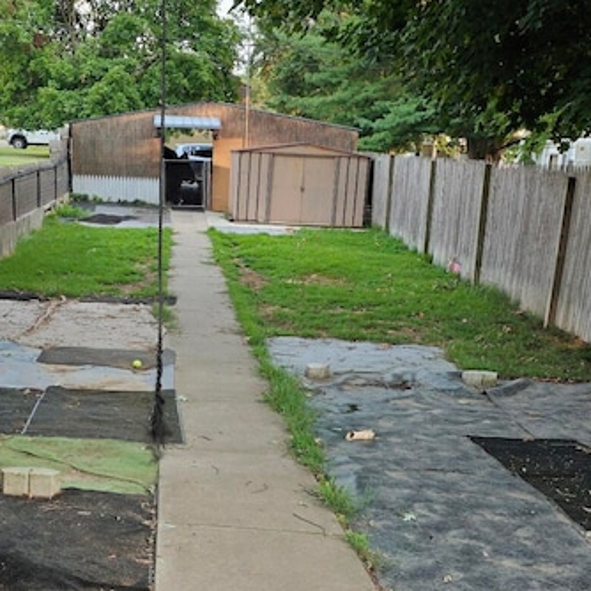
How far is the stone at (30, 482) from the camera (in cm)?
544.5
